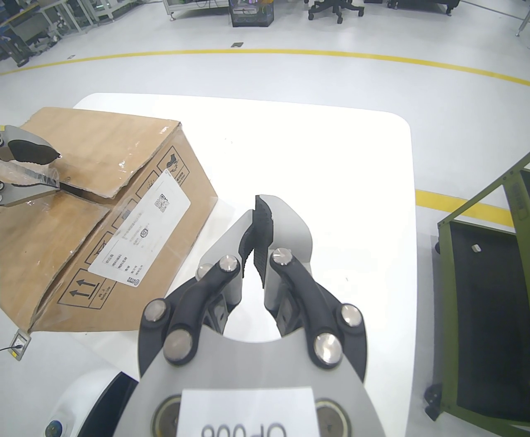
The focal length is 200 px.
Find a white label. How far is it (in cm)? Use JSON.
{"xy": [126, 258], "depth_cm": 20.7}
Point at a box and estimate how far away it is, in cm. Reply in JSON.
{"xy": [85, 254], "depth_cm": 16.8}
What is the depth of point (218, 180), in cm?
38.7
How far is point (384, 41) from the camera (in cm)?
177.5
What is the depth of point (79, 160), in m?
0.212
